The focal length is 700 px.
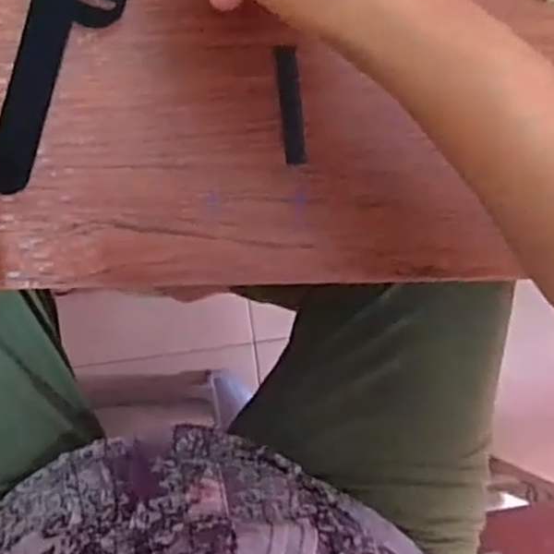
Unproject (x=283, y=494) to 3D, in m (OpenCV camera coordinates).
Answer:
(0.000, 0.117, 0.388)

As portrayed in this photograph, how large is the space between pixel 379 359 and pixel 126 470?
0.185 m

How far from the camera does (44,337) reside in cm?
41.3

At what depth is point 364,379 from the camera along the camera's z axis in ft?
1.566

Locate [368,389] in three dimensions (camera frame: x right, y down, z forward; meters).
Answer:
(0.055, 0.072, 0.476)

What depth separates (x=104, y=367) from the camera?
865 millimetres

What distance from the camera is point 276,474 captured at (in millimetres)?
403

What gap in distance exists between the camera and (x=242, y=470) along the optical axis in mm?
392

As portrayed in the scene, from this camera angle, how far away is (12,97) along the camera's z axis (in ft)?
0.949

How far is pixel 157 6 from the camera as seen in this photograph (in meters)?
0.314

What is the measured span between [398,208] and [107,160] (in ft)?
0.446

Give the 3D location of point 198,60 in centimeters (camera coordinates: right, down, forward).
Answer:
(-3.7, -10.1, 32.0)

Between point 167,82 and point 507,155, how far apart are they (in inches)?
6.06

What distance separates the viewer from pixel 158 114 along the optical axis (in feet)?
1.044

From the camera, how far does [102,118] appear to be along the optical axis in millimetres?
312
